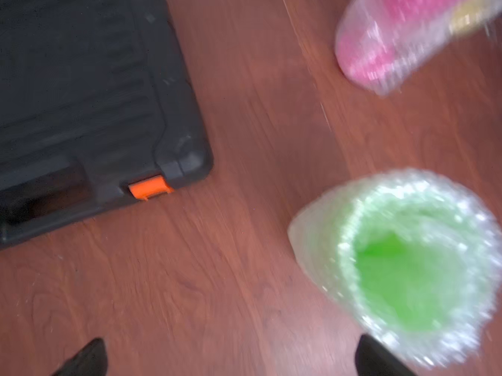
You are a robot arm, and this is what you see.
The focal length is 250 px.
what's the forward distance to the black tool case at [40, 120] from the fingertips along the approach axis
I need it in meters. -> 0.213 m
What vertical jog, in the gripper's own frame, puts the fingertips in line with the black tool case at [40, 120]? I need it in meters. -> 0.037 m up
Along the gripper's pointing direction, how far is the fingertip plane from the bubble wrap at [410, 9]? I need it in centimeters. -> 21.2 cm
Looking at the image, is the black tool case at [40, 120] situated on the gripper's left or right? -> left
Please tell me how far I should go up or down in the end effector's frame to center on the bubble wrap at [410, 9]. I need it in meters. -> 0.129 m up
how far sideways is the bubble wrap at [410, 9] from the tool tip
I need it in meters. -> 0.158 m to the right
